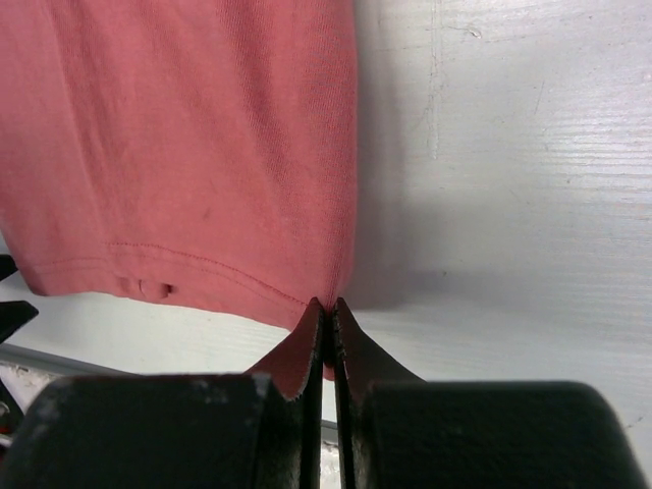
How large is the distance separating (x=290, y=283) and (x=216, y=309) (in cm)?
5.6

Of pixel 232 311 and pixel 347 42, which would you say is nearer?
pixel 347 42

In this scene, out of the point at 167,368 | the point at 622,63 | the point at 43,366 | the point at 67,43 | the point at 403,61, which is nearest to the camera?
the point at 622,63

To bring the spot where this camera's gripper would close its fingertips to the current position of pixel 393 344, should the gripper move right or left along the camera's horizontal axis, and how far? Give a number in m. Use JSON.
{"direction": "right", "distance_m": 0.028}

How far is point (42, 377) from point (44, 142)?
21.3cm

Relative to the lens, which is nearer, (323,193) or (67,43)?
(323,193)

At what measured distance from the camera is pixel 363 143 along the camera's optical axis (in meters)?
0.144

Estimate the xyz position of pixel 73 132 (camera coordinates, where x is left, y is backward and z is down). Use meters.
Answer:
(0.120, -0.183, -0.055)

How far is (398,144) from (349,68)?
0.030 meters

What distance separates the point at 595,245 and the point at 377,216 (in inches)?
2.91

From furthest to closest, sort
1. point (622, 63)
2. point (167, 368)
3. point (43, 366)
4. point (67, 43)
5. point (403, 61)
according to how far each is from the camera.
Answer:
point (43, 366)
point (167, 368)
point (67, 43)
point (403, 61)
point (622, 63)

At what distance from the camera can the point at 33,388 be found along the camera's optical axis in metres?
0.325

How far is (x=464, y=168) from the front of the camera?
0.135 meters

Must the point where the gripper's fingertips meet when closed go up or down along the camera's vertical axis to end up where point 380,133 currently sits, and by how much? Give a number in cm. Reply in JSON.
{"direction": "up", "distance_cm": 5.9}

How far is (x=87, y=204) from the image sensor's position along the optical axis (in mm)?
202

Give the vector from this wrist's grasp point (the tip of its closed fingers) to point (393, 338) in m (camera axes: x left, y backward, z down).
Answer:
(-0.028, -0.027, 0.021)

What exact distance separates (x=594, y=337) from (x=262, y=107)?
0.471ft

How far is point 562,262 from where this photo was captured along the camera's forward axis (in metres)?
0.136

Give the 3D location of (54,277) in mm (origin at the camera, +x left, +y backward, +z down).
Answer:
(170, -241, 16)

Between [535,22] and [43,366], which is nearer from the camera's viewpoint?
[535,22]

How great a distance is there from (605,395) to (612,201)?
0.078 meters

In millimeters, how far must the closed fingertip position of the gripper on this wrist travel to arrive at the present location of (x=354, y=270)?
24

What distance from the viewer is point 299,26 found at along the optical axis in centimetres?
12.3

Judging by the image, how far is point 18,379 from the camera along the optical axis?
1.072 ft

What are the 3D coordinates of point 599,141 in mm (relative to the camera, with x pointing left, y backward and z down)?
(-78, -117, -32)

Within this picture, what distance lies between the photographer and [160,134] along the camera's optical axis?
6.42 inches

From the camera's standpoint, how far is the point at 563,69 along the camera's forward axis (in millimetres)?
113
